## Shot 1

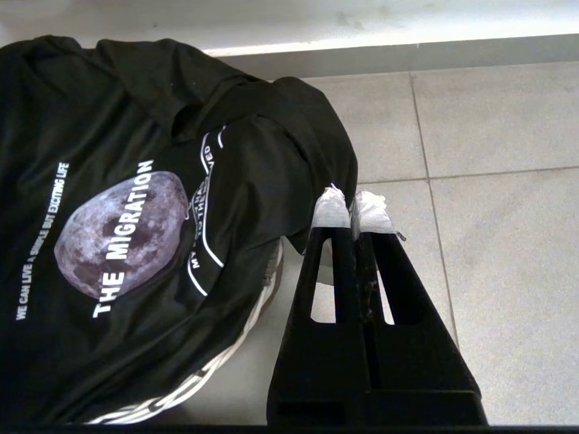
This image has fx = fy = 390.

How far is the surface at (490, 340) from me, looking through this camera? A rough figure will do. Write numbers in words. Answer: twenty-three inches
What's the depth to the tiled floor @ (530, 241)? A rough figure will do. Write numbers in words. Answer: twenty-five inches
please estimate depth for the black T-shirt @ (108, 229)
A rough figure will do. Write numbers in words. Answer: fourteen inches
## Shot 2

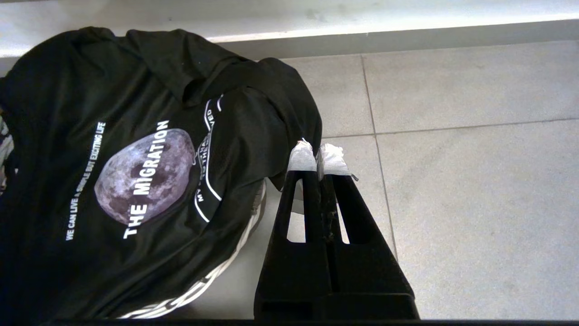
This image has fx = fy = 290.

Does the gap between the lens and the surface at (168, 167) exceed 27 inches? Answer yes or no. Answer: no
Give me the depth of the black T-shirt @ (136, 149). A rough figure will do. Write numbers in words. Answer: fourteen inches
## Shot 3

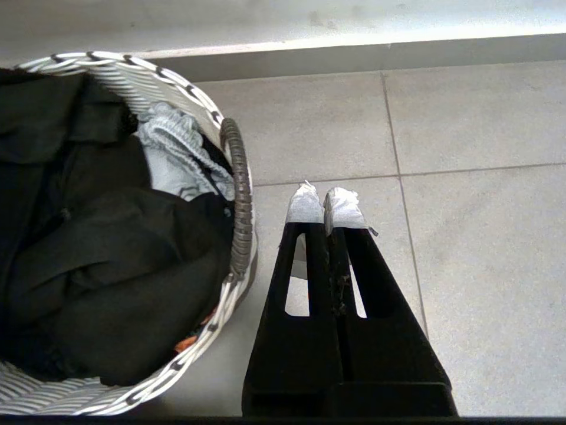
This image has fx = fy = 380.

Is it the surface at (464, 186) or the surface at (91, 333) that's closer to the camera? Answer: the surface at (91, 333)
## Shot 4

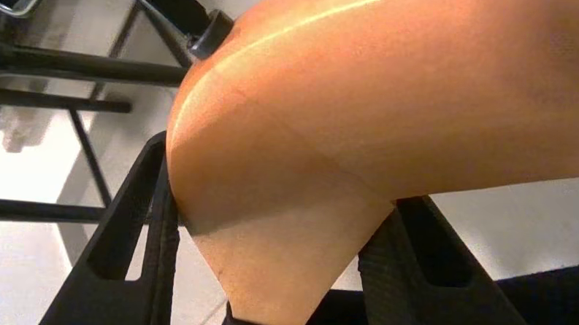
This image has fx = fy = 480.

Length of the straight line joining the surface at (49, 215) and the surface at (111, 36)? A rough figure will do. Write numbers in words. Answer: twenty-two inches
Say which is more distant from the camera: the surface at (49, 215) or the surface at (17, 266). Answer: the surface at (17, 266)
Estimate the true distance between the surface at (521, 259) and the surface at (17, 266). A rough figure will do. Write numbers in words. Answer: forty-nine inches
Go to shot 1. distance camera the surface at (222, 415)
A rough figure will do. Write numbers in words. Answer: twenty-four inches
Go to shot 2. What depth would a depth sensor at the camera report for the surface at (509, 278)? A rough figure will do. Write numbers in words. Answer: twenty-three inches
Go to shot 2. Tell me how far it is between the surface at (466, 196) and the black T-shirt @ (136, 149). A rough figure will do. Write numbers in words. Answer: twenty-six inches
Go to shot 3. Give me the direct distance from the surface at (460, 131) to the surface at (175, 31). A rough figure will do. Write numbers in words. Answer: twenty-one inches
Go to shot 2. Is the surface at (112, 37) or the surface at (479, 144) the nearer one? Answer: the surface at (112, 37)
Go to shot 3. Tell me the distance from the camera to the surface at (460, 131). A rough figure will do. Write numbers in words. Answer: twenty-eight inches
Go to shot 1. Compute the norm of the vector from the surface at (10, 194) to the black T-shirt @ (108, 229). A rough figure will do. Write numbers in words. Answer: four inches
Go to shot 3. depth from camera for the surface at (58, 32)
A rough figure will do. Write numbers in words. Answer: twenty-five inches
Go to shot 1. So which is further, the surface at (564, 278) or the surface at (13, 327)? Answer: the surface at (564, 278)
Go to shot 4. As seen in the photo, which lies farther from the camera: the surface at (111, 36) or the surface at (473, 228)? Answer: the surface at (111, 36)
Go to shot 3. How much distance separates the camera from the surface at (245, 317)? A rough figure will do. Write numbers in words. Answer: twenty-five inches
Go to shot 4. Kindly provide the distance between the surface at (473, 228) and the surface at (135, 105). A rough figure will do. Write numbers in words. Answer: thirty-eight inches
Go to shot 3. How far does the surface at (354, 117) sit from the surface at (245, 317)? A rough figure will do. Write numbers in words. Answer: seventeen inches
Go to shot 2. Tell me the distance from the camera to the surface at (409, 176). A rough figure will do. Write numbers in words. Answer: twenty-six inches
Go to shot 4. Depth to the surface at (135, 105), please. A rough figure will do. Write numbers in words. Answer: fifty-two inches
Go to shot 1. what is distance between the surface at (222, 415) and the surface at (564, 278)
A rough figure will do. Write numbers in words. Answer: twenty-three inches
